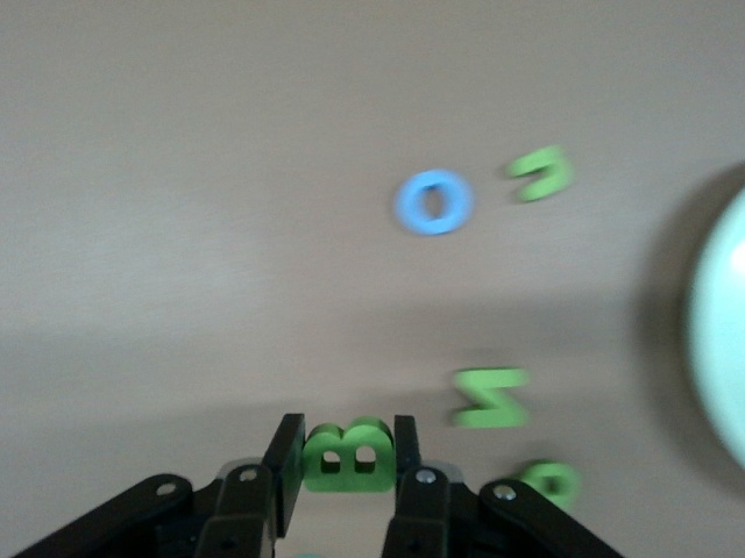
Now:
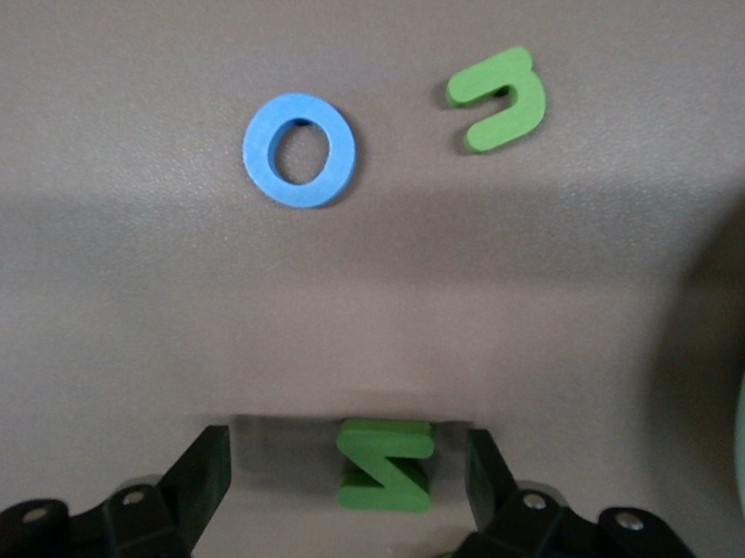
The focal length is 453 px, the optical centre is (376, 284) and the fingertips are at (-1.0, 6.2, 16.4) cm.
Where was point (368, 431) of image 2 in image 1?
[484, 371]
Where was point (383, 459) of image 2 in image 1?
[497, 388]
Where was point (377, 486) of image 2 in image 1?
[492, 408]
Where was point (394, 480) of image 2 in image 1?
[504, 402]
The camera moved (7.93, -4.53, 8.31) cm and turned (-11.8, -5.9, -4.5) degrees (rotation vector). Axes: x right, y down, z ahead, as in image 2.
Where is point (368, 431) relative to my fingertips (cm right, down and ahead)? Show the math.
In image 1: (484, 371)
Lens distortion: small
Corrected for the turn = (484, 371) rotated by (11.8, 5.9, 4.5) degrees = (528, 288)
Parallax in x = 528 − 368 = 160 px
Pixels from centre = 528 − 376 = 152 px
Depth = (focal length × move right − pixels from centre × move ahead) ÷ parallax = (453 × 7.93 − 152 × 8.31) ÷ 160 = (3592.29 − 1263.12) ÷ 160 = 2329.17 ÷ 160 = 14.6 cm
Right of the camera = (x − centre x) × depth ÷ focal length = (368 − 376) × 14.6 ÷ 453 = -0.3 cm
Down from the camera = (y − centre y) × depth ÷ focal length = (431 − 284) × 14.6 ÷ 453 = 4.7 cm
From the fingertips = (right, down, depth) − fingertips = (-0.3, 4.7, 14.6) − (-1.0, 6.2, 16.4) = (0.7, -1.5, -1.8) cm
If I closed now, would that point be between the fingertips? maybe
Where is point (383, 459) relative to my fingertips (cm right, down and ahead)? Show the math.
In image 1: (497, 388)
Lens distortion: small
Corrected for the turn = (497, 388) rotated by (11.8, 5.9, 4.5) degrees = (539, 306)
Parallax in x = 539 − 383 = 156 px
Pixels from centre = 539 − 376 = 163 px
Depth = (focal length × move right − pixels from centre × move ahead) ÷ parallax = (453 × 7.93 − 163 × 8.31) ÷ 156 = (3592.29 − 1354.53) ÷ 156 = 2237.76 ÷ 156 = 14.3 cm
Right of the camera = (x − centre x) × depth ÷ focal length = (383 − 376) × 14.3 ÷ 453 = 0.2 cm
Down from the camera = (y − centre y) × depth ÷ focal length = (459 − 284) × 14.3 ÷ 453 = 5.5 cm
From the fingertips = (right, down, depth) − fingertips = (0.2, 5.5, 14.3) − (-1.0, 6.2, 16.4) = (1.2, -0.7, -2.1) cm
If I closed now, would that point be between the fingertips? yes
